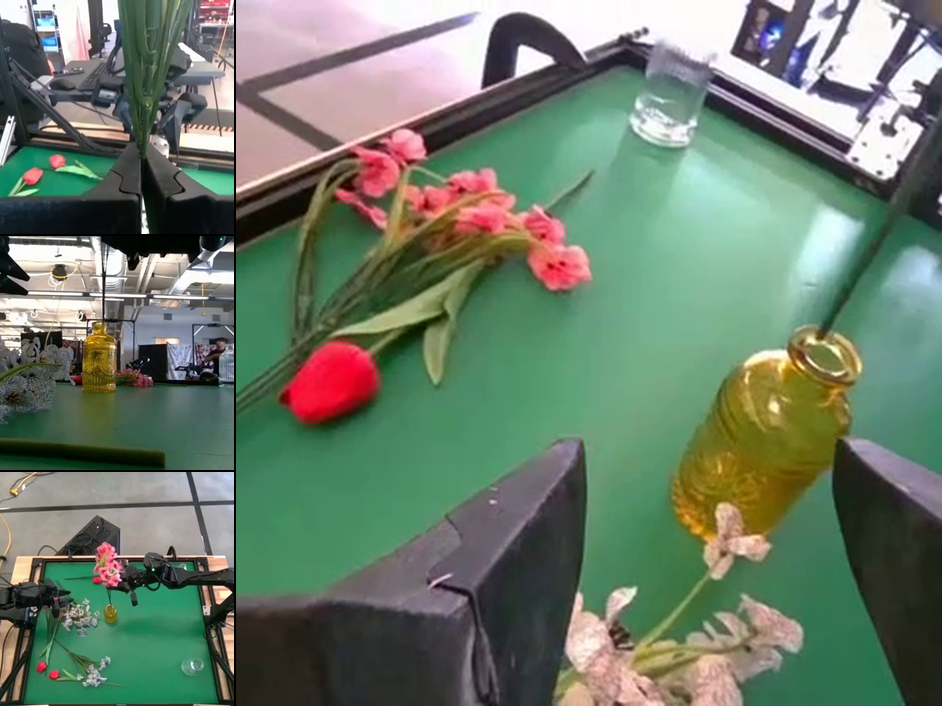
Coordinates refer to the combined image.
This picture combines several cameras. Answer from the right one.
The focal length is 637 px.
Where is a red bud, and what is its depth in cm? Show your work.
Pixel: (333, 383)
Endpoints: (299, 419), (366, 351)
Size in the image = √((366 − 299)² + (419 − 351)²) = 95 px
True size ≈ 4.6 cm
Depth = focal length × true size ÷ size in the image = 637 × 4.6 ÷ 95 = 30.8 cm
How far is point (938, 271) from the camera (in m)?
0.624
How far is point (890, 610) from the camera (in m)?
0.086
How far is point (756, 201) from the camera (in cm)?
60.9
